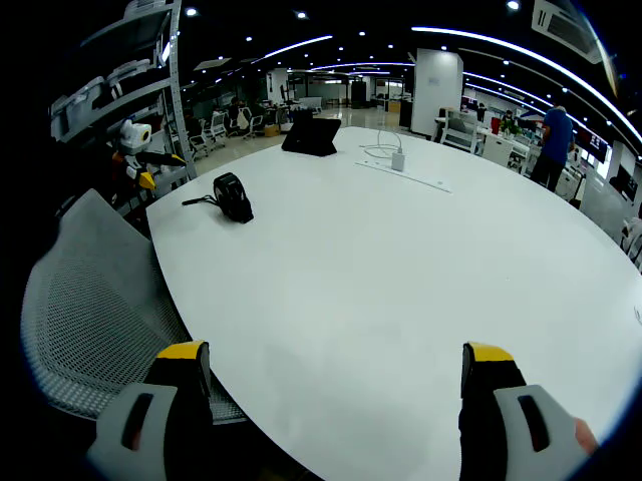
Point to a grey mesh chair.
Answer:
(85, 321)

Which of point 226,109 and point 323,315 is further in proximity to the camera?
point 226,109

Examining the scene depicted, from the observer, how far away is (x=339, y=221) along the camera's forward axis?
1.232ft

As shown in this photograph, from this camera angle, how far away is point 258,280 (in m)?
0.28

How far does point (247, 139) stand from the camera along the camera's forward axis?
4.21 meters

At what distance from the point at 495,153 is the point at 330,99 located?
4960 mm

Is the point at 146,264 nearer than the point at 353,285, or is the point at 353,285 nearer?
the point at 353,285

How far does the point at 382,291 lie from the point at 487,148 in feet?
10.45

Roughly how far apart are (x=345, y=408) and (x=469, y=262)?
0.28m

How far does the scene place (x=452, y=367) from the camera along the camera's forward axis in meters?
0.17

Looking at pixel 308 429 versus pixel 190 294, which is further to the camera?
pixel 190 294

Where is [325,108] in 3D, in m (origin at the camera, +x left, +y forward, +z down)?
(0.095, 5.242, -3.996)

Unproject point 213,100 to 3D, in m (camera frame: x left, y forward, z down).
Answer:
(3.303, 4.356, -4.178)

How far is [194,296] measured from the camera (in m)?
0.26

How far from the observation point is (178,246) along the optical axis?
34.6cm

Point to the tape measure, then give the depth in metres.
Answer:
(232, 195), 0.357 metres

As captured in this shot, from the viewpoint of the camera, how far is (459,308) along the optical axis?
9.02 inches

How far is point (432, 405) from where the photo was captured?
0.484 ft

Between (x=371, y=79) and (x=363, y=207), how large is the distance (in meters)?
6.86
